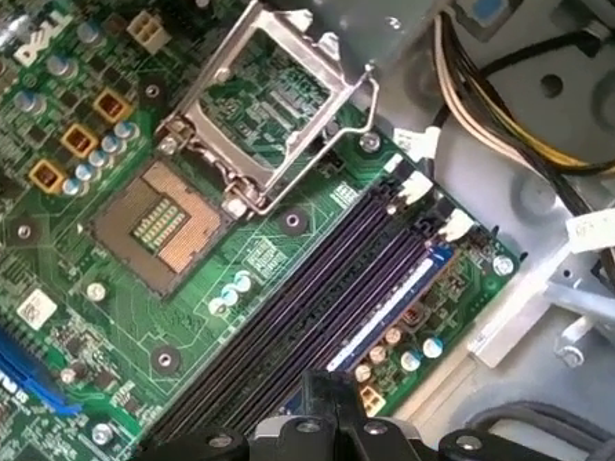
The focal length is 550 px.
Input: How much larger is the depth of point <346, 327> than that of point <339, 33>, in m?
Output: Subtracting the depth of point <339, 33> from that of point <346, 327> gives 0.030 m.
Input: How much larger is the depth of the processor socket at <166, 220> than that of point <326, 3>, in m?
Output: Subtracting the depth of point <326, 3> from that of the processor socket at <166, 220> gives 0.042 m.
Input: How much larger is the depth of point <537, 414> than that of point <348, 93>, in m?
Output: Subtracting the depth of point <348, 93> from that of point <537, 414> gives 0.040 m.
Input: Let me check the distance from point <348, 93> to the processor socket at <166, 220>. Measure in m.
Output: A straight line from point <348, 93> to the processor socket at <166, 220> would be 0.086 m long.
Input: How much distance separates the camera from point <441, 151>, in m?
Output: Point <441, 151> appears at a camera distance of 0.228 m.
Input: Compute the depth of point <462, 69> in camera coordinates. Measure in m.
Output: The camera depth at point <462, 69> is 0.207 m.
